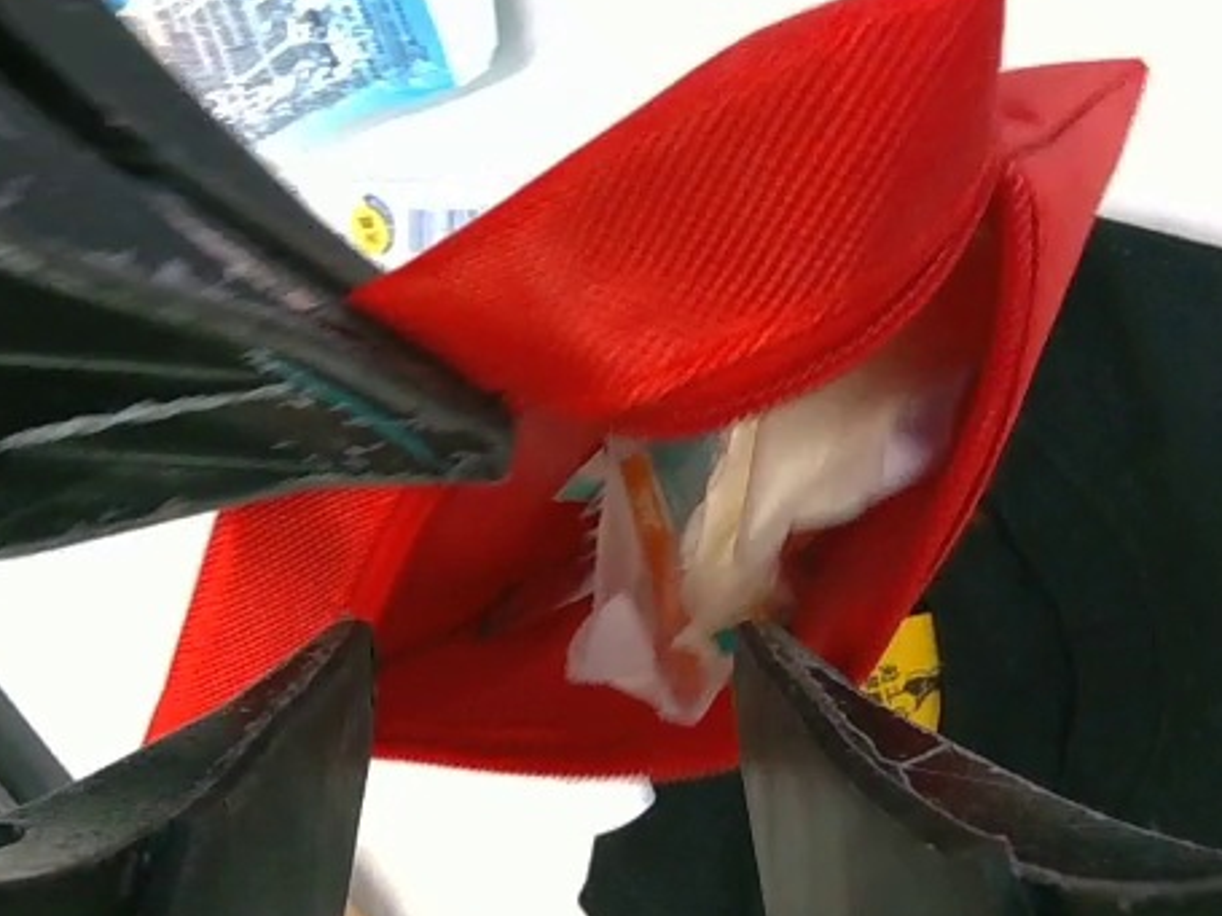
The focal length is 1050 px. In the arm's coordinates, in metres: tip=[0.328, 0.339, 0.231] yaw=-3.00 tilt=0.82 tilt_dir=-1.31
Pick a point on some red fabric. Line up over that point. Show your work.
Red fabric: at (844, 184)
Spot straight below the gripper: (633, 524)
Gap right in the image ~ 0.034 m
Gap up in the image ~ 0.053 m
Image right, in the arm's axes = (cos(yaw), sin(yaw)) = (cos(-3.00), sin(-3.00)) = (-0.990, -0.141)
Image up, in the arm's axes = (-sin(yaw), cos(yaw)) = (0.141, -0.990)
Move = gap right * image right + gap up * image up = 0.034 * (-0.990, -0.141) + 0.053 * (0.141, -0.990) = (-0.026, -0.057) m
Target = tip + move = (0.328, 0.339) + (-0.026, -0.057) = (0.302, 0.282) m
Length of the move = sqrt((-0.026)**2 + (-0.057)**2) = 0.063 m
Already lined up (within 0.02 m)? 0.063 >= 0.02, so no
